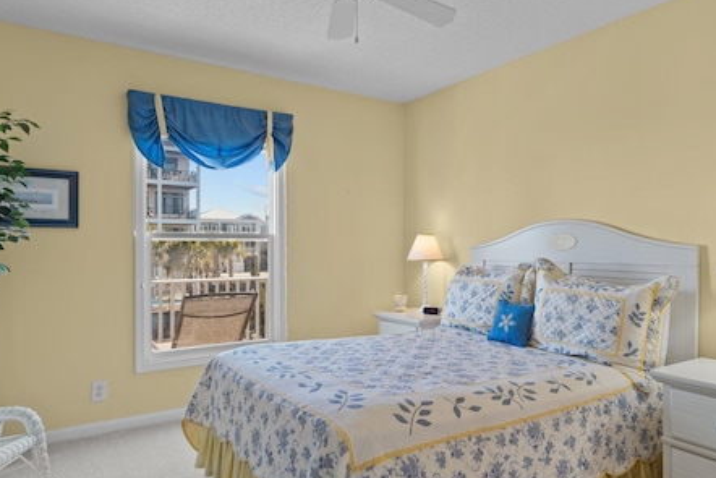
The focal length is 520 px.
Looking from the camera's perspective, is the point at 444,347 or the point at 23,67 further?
the point at 23,67

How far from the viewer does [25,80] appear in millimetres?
3468

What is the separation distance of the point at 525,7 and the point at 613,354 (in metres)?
2.03

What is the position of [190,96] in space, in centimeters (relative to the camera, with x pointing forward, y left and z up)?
(402, 126, 108)

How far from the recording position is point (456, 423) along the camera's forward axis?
6.27 ft

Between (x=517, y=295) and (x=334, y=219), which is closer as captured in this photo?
(x=517, y=295)

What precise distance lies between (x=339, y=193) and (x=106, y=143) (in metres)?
1.89

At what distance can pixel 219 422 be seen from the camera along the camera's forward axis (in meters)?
2.64

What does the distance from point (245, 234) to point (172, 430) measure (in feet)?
5.11

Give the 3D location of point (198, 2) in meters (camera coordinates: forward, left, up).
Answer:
(3.06, 0.91, 1.36)

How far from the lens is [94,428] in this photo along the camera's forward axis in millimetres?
3629

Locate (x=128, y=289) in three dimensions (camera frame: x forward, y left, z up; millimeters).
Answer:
(3798, 1628, -361)

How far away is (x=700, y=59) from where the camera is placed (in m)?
2.76

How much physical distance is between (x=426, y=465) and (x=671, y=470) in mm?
1320

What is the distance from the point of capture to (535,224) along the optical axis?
12.1 feet

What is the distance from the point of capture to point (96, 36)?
11.8ft

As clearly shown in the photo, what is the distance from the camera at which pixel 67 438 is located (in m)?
3.53

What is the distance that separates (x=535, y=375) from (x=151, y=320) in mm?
2817

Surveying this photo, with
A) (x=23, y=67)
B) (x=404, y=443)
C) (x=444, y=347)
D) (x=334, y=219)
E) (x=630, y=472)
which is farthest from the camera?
(x=334, y=219)

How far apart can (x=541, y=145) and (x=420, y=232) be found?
1.55 metres

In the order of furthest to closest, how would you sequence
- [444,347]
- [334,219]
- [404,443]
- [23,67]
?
[334,219] → [23,67] → [444,347] → [404,443]

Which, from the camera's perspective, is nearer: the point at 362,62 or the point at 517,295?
the point at 517,295

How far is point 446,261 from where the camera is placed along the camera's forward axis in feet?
15.1
